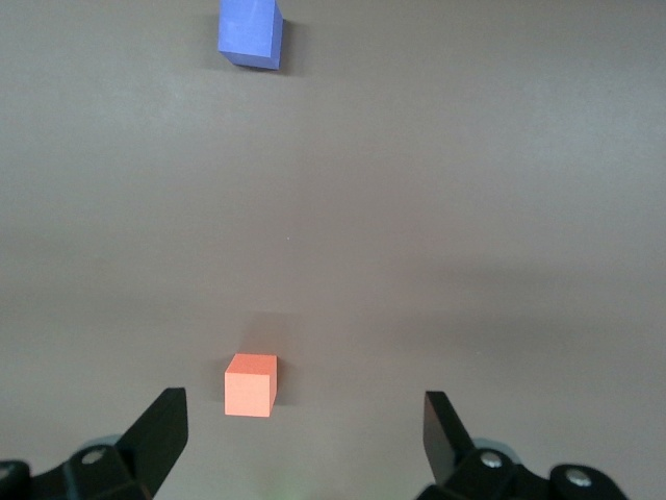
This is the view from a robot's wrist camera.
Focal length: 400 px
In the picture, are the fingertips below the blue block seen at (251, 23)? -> Yes.
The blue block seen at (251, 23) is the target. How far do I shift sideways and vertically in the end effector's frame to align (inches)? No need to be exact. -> The in-plane displacement from the gripper axis to the blue block seen at (251, 23) amounts to 3 in to the left and 11 in up.
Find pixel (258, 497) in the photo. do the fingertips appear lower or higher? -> The fingertips are higher in the photo.
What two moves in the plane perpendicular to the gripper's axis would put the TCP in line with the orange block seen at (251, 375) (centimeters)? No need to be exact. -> The gripper should go 10 cm to the left and 15 cm down.
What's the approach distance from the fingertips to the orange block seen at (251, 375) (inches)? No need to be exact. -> 14 in more.
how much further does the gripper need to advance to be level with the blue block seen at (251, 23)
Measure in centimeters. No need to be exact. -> 31 cm along the approach axis.
